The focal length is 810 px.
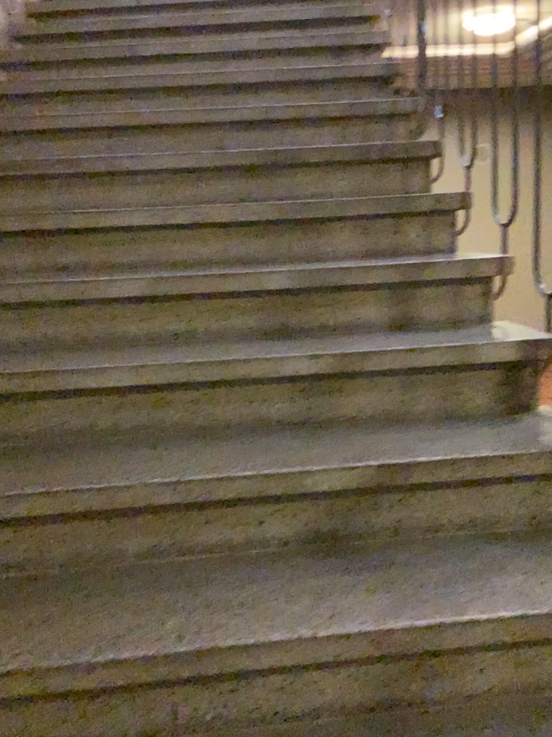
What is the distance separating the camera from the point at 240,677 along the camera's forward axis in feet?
4.12

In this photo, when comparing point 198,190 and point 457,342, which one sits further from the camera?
point 198,190

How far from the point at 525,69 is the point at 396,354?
801mm

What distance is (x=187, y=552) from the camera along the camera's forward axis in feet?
4.89

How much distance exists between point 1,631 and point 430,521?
0.78 meters

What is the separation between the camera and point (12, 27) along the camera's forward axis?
12.1 ft

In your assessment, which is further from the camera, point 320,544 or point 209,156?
point 209,156

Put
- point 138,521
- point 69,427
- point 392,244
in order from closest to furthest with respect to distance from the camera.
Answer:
point 138,521 < point 69,427 < point 392,244

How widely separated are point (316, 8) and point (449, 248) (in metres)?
1.93

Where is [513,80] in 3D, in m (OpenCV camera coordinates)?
(0.61, -0.74, 2.08)

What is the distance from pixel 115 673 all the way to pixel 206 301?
1.10 m

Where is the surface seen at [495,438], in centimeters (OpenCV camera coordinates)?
(44, 14, 160)

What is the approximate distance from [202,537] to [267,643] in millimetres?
339

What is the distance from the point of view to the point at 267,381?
1.79 metres

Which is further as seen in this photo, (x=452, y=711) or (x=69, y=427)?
(x=69, y=427)

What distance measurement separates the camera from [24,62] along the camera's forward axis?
11.0 ft

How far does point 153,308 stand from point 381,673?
1.11m

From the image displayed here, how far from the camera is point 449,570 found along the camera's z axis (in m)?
1.39

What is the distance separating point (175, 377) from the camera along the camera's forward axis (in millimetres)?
1743

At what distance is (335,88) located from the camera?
297 cm

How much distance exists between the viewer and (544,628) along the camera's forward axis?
125 cm

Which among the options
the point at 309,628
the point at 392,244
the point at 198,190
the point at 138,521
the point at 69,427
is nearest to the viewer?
the point at 309,628

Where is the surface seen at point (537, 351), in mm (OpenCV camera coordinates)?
(600, -41, 1844)
